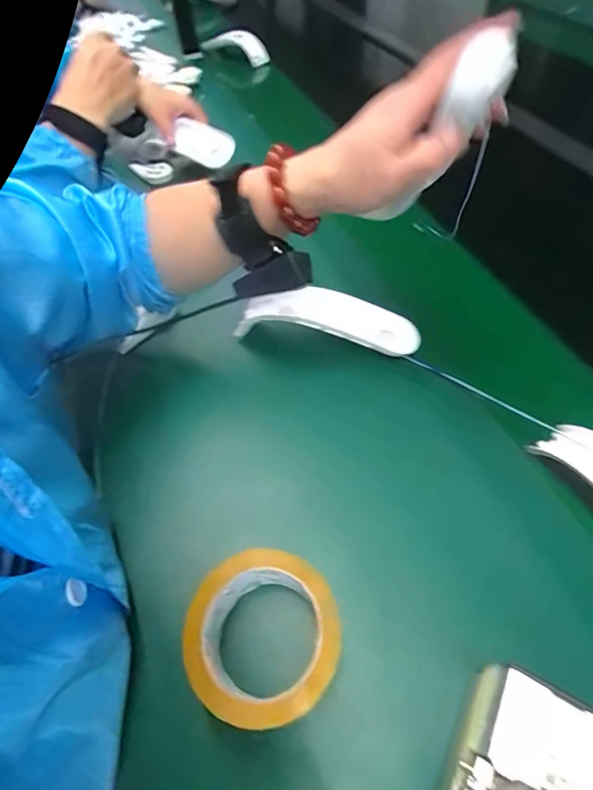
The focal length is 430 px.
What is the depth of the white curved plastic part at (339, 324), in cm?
48.0
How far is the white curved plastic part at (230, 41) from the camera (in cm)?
103.2
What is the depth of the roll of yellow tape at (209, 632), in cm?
30.7
